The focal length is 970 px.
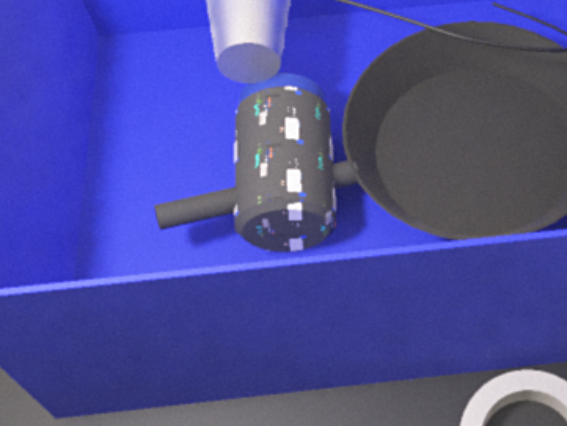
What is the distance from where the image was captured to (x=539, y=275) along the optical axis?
633 mm

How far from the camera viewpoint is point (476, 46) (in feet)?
2.99

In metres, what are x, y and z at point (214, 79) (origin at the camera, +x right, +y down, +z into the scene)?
(-0.067, -0.132, 0.967)

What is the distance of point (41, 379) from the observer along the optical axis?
2.447ft

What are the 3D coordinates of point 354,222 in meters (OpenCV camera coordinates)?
(0.063, 0.008, 0.863)

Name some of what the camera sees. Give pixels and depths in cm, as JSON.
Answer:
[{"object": "pan", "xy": [457, 135], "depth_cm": 88.7}, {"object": "jar", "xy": [283, 165], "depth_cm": 80.3}]

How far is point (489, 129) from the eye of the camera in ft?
2.91

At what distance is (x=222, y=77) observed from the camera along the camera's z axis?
3.173 feet

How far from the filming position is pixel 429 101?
91.2 cm

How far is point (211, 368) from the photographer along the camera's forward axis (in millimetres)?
744

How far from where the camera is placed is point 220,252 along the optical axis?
86.8cm
